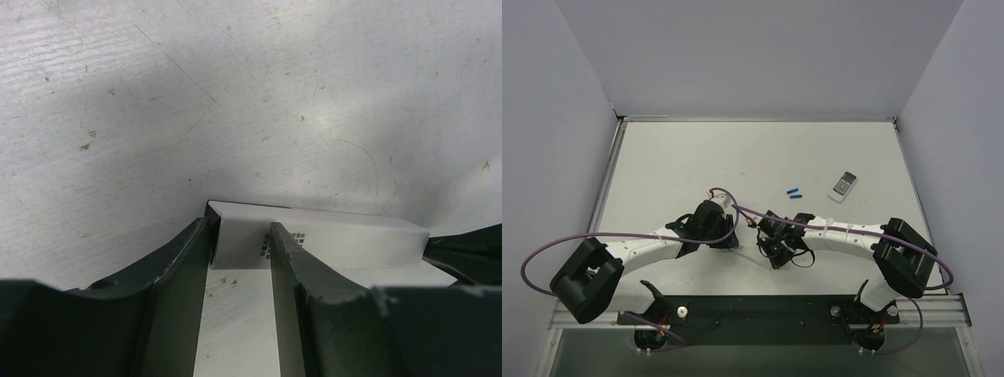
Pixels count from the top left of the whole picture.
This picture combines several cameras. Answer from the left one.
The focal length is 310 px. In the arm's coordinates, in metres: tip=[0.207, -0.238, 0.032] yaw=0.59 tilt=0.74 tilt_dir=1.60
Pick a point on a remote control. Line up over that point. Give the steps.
Remote control: pixel (345, 239)
Going straight down, the gripper lands at: (239, 227)
Offset right in the picture: about 0.063 m
Offset up in the picture: about -0.016 m
Picture right, in the arm's axes = (cos(yaw), sin(yaw)) = (cos(0.59), sin(0.59)) = (0.831, 0.556)
Picture up, in the arm's axes = (-sin(yaw), cos(yaw)) = (-0.556, 0.831)
Move = offset right * picture right + offset up * picture up = 0.063 * (0.831, 0.556) + (-0.016) * (-0.556, 0.831) = (0.061, 0.022) m
New position = tip + move = (0.207, -0.238) + (0.061, 0.022) = (0.268, -0.216) m
Length of the move = sqrt(0.061^2 + 0.022^2) = 0.065 m
Already lined up (within 0.02 m)? 0.065 >= 0.02, so no
